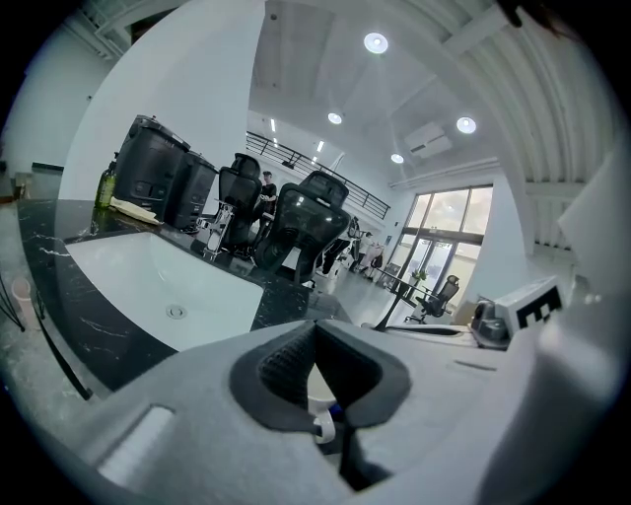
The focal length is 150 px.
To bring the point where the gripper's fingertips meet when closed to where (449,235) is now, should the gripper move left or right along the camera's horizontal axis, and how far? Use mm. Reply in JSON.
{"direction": "right", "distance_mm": 4192}

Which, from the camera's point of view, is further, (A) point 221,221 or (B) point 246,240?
(B) point 246,240

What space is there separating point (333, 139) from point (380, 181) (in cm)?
272.7

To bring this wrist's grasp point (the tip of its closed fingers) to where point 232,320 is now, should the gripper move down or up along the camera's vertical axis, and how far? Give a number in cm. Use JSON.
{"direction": "down", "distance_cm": 7.6}

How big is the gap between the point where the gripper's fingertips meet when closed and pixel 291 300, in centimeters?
32.0

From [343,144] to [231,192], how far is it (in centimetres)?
582.5

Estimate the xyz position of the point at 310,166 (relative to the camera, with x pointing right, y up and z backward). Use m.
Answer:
(-0.207, 3.488, -5.730)

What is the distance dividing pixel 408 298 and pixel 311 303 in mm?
4877

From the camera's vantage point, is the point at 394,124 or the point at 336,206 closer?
the point at 336,206

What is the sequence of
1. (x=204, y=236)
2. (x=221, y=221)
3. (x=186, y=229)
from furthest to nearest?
(x=204, y=236)
(x=186, y=229)
(x=221, y=221)

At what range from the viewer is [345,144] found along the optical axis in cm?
519.0

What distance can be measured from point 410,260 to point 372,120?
516.9 centimetres

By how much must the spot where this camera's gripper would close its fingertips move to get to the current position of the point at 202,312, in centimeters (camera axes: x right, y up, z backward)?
(-20.6, -5.7, -10.4)

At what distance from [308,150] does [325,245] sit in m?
6.08

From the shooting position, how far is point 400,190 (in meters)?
6.01

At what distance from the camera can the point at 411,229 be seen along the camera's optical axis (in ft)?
17.33

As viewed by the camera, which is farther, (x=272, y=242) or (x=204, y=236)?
(x=204, y=236)

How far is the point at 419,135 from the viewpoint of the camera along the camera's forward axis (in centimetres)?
351.2

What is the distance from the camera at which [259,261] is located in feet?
3.29

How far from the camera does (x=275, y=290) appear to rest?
421 mm

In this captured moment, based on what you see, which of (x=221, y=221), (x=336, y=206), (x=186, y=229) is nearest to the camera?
(x=221, y=221)

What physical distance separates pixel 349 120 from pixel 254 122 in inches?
145.63

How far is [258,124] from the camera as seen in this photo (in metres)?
4.72

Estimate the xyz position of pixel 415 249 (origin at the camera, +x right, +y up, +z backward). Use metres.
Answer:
(3.656, 0.019, -4.814)

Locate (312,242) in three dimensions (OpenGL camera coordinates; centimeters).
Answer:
(-2.1, 5.3, -105.1)

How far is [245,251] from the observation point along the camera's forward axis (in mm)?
1355

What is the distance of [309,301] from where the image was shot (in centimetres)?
45.4
